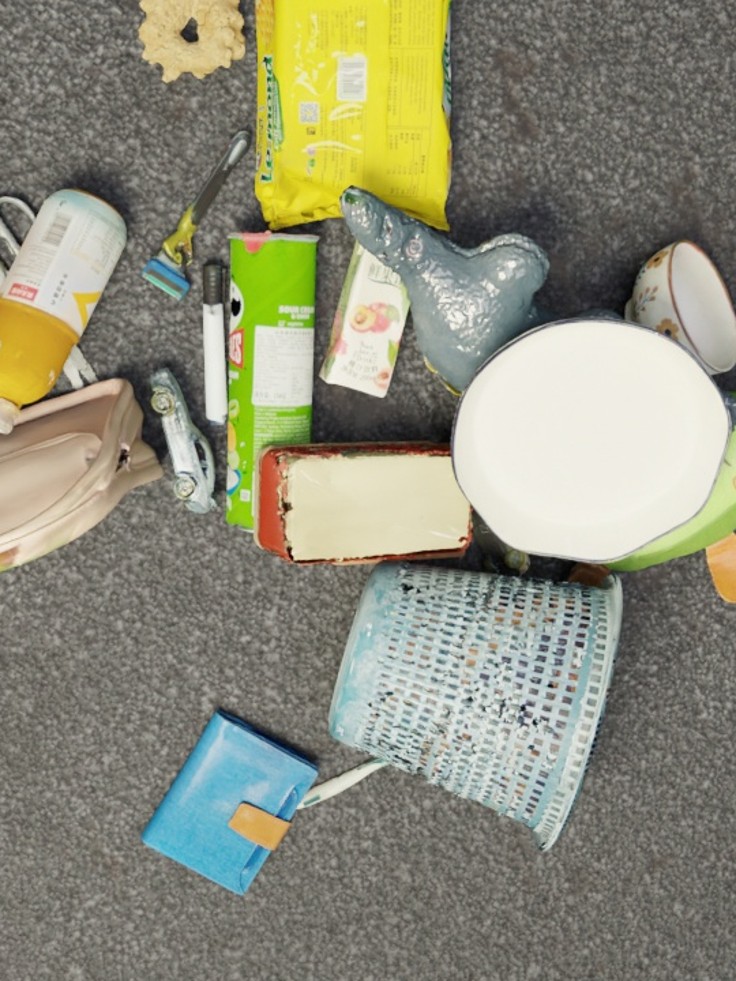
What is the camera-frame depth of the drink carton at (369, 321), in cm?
101.4
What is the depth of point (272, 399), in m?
0.962
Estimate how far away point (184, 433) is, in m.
0.986
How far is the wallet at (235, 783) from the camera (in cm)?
107.4
